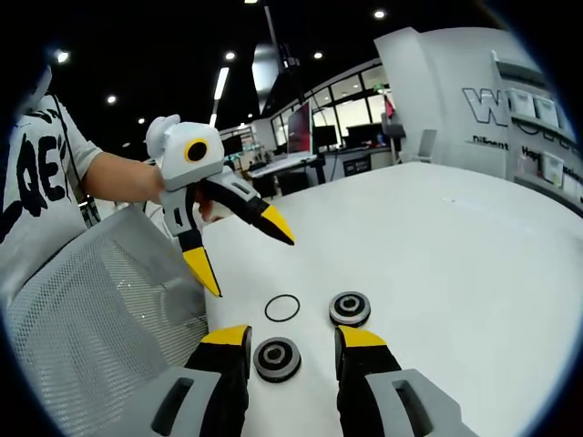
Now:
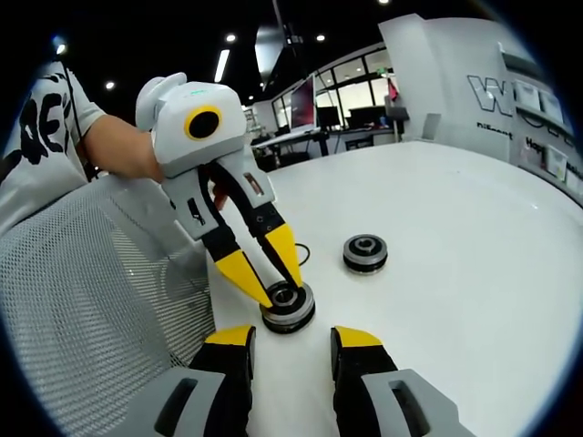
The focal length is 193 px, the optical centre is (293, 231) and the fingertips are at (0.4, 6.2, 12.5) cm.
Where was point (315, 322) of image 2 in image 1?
[302, 373]
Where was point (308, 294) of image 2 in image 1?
[294, 352]
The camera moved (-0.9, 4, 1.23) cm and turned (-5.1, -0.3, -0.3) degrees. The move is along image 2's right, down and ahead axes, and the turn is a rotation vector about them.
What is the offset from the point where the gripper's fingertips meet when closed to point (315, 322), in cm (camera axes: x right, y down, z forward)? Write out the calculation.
Match in image 1: (302, 373)
Lens distortion: too large to triangulate
Estimated depth ≈ 13.2 cm
Right of the camera ≈ 1.6 cm
Down from the camera ≈ 6.8 cm
Offset = (right, down, depth) − fingertips = (1.6, 6.8, 13.2) − (0.4, 6.2, 12.5) = (1.2, 0.6, 0.7) cm
Between the fingers? maybe
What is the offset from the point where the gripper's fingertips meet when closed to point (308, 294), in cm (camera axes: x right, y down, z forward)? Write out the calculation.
Match in image 1: (294, 352)
Lens distortion: too large to triangulate
Estimated depth ≈ 13.7 cm
Right of the camera ≈ 1.1 cm
Down from the camera ≈ 4.7 cm
Offset = (right, down, depth) − fingertips = (1.1, 4.7, 13.7) − (0.4, 6.2, 12.5) = (0.7, -1.5, 1.2) cm
Between the fingers? maybe
